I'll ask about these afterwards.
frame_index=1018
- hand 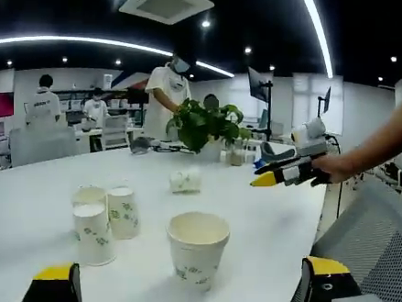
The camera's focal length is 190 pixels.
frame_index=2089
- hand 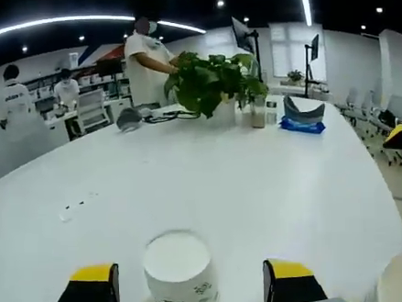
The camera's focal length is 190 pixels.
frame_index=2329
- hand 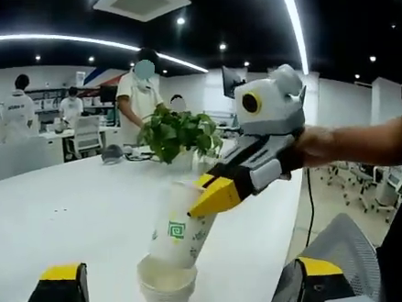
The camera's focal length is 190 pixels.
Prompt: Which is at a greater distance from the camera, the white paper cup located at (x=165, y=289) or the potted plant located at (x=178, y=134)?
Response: The potted plant

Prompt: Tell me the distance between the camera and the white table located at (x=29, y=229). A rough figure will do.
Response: 1 foot

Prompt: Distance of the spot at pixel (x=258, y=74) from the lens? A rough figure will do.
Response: 19 feet

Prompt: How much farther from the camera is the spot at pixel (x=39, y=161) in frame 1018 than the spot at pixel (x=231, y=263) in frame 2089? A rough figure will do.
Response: 2 feet

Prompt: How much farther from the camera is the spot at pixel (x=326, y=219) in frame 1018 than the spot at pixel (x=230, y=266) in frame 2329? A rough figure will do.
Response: 5 feet

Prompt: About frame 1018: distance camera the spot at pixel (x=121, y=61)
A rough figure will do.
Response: 17 feet

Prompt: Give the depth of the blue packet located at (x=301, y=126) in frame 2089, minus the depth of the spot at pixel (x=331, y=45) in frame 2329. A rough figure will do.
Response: -8 feet

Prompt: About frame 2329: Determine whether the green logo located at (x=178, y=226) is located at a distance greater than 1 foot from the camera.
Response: No

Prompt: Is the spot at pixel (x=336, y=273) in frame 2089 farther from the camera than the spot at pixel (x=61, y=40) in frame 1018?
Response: No

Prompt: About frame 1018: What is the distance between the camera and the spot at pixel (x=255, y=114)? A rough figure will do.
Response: 19 feet

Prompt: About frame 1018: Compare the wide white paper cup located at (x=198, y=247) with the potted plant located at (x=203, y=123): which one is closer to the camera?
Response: The wide white paper cup

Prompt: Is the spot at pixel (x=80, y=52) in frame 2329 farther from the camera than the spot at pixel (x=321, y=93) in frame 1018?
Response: No

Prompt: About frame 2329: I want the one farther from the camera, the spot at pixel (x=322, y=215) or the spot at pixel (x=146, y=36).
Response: The spot at pixel (x=146, y=36)

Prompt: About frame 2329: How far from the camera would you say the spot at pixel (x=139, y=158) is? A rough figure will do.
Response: 4 feet

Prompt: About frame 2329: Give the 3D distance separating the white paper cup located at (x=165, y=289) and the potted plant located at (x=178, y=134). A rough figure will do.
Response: 2 feet

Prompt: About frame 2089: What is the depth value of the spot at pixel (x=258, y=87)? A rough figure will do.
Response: 2 feet

